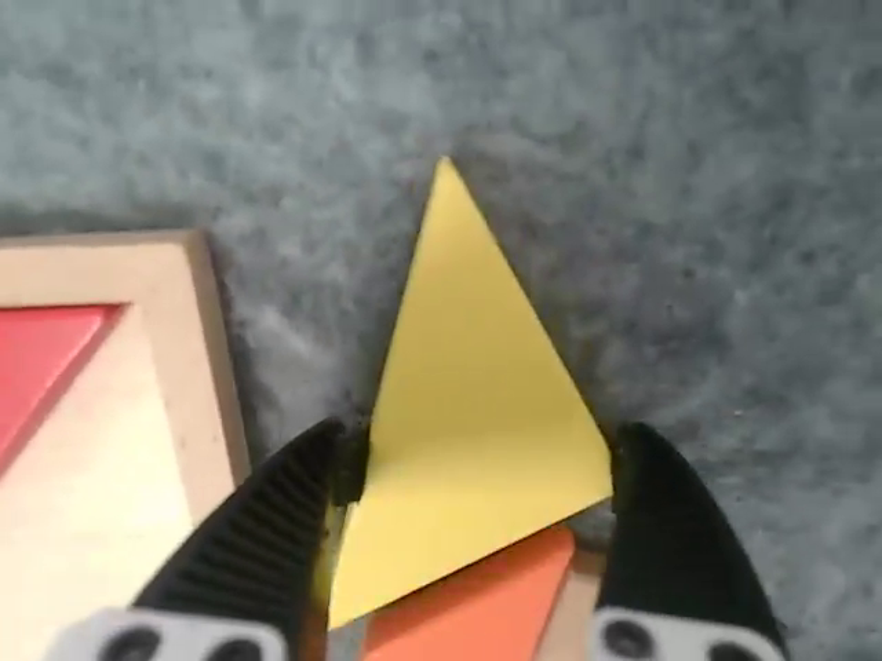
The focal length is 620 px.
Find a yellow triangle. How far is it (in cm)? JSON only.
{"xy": [488, 448], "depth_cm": 10.8}
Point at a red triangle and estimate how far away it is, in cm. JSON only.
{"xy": [47, 343], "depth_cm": 10.1}
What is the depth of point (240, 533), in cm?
8.8
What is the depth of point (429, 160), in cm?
9.9
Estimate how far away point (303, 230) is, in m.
0.104
